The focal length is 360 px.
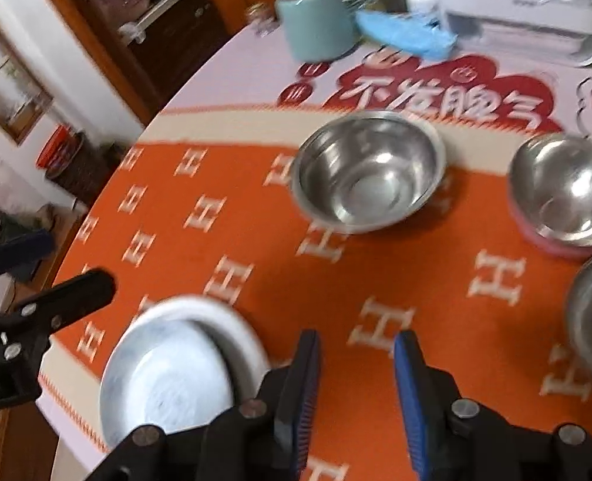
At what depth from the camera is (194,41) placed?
4.775 ft

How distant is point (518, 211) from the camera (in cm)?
24.8

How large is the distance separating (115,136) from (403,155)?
158.2cm

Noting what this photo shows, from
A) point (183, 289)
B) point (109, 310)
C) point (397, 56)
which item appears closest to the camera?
point (183, 289)

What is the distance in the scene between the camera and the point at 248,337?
0.325 metres

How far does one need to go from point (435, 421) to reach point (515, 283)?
0.853 ft

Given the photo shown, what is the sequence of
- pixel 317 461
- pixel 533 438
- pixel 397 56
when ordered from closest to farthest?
1. pixel 533 438
2. pixel 317 461
3. pixel 397 56

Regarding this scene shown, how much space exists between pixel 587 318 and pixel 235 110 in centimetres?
55.0

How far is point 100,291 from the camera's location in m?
0.152

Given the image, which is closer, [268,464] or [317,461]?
[268,464]

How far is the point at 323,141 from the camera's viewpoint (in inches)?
15.09

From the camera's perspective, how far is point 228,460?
0.065m

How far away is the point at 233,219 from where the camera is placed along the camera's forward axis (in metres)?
0.433

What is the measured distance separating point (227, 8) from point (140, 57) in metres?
0.669

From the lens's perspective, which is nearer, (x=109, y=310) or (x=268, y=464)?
(x=268, y=464)

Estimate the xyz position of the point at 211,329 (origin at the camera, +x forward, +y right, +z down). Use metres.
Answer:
(0.350, -0.087, 0.088)

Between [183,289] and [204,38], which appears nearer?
[183,289]

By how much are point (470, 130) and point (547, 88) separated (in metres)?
0.152

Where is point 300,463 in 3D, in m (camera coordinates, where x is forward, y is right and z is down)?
(0.072, -0.001, 0.052)

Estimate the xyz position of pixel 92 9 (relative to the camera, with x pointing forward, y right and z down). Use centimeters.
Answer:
(94.5, -77.9, -81.5)

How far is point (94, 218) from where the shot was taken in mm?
566

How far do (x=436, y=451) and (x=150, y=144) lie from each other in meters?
0.660

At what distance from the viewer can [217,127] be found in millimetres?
549
